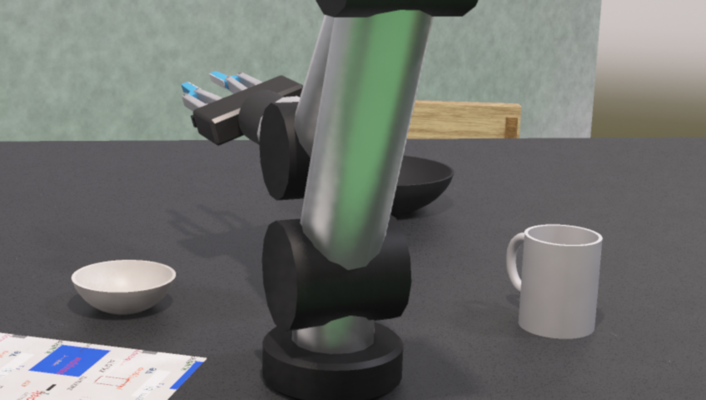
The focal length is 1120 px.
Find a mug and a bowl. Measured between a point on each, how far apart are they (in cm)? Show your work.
Mug: pixel (556, 279), depth ≈ 103.2 cm
Bowl: pixel (123, 281), depth ≈ 112.7 cm
Offset in the image plane ≈ 41.9 cm
Depth offset = 112.7 - 103.2 = 9.5 cm
Total distance = sqrt(offset in the image plane^2 + depth offset^2) = sqrt(41.9^2 + 9.5^2) = 43.0 cm
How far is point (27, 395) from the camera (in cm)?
89.0
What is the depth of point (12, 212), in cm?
142.0
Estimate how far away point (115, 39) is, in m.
4.092
